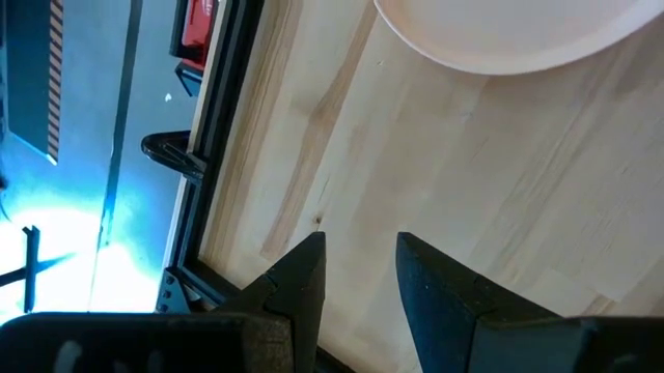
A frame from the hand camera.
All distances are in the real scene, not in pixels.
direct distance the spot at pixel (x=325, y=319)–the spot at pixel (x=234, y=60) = 24 centimeters
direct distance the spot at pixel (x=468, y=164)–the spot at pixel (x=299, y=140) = 13 centimeters
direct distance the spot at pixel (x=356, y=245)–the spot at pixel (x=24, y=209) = 298 centimeters
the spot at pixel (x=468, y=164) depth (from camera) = 23 centimeters
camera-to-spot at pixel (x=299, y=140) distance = 28 centimeters
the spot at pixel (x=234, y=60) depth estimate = 28 centimeters
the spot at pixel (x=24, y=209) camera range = 231 centimeters
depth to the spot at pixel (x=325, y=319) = 31 centimeters
